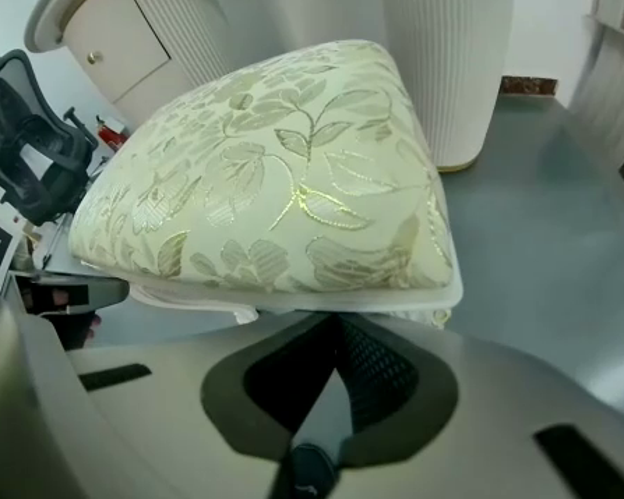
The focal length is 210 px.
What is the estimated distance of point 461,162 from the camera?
0.45 meters

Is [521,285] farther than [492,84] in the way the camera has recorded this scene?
Yes

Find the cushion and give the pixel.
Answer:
(271, 183)

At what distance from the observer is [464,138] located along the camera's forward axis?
386mm

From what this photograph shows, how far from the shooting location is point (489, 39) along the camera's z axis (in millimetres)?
177

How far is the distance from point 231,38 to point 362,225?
2.001 feet

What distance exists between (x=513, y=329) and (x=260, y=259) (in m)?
0.51

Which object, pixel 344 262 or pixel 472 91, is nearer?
pixel 344 262

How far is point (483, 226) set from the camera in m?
0.41

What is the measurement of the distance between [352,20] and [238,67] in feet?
1.42

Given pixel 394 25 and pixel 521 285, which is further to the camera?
pixel 521 285

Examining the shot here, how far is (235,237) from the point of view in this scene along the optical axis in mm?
102

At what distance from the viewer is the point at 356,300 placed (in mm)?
95

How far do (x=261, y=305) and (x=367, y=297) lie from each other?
0.05 meters

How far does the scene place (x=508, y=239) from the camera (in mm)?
379

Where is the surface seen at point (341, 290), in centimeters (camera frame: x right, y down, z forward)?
(1.3, 1.9, 9.5)

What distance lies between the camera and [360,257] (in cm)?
8.7

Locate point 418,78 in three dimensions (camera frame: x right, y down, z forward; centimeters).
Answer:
(21.8, -34.9, 31.2)
